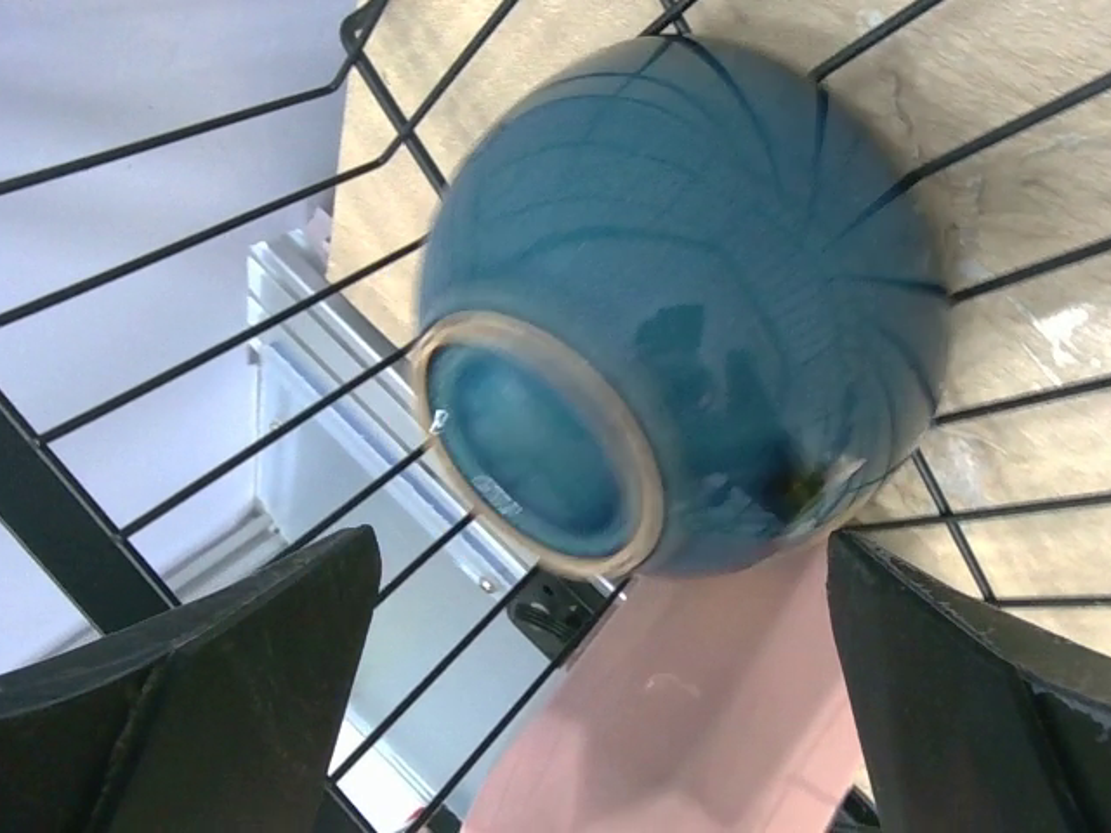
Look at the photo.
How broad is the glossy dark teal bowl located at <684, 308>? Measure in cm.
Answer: 10.8 centimetres, roughly.
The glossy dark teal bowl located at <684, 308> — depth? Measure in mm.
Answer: The depth is 128 millimetres.
